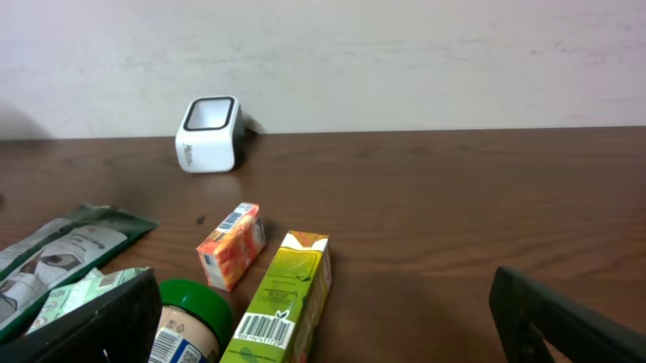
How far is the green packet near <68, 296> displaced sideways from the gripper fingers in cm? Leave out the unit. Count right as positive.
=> -22.0
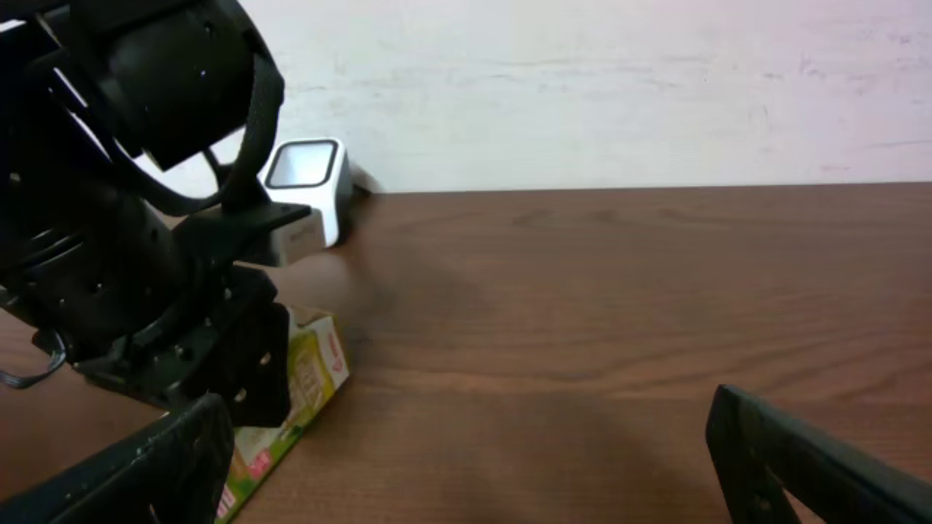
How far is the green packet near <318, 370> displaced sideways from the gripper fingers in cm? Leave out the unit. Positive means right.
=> -9.3
